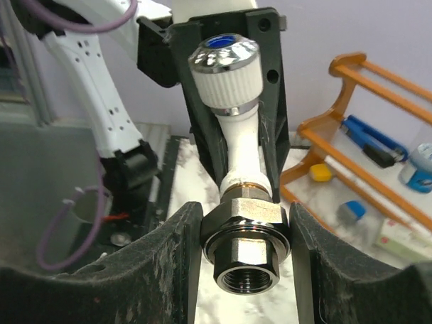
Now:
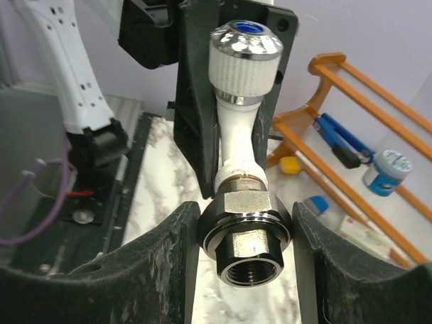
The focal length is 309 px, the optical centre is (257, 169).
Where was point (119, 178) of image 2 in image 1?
[153, 200]
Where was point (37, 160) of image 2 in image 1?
[75, 188]
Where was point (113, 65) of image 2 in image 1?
[139, 93]
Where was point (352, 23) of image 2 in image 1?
[369, 21]
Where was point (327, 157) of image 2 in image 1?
[360, 159]
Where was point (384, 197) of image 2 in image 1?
[426, 195]
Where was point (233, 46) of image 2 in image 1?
moved
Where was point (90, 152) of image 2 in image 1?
[122, 174]
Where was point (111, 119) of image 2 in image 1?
[140, 140]
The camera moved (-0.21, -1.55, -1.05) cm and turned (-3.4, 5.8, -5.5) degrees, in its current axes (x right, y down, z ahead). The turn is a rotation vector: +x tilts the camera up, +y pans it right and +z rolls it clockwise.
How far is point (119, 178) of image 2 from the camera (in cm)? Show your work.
Same point in image 1: (153, 200)
Lens distortion: small
Without the rotation = (153, 200) rotated by (3.4, -5.8, 5.5) degrees = (116, 170)
Parallax in y = 170 - 178 = -8 px, too small to triangulate
Depth by eye ≈ 62.0 cm
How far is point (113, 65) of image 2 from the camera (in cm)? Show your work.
Same point in image 1: (139, 93)
Lens distortion: small
Without the rotation = (139, 93) rotated by (3.4, -5.8, 5.5) degrees = (108, 56)
Parallax in y = 56 - 65 = -9 px, too small to triangulate
Depth by eye ≈ 73.1 cm
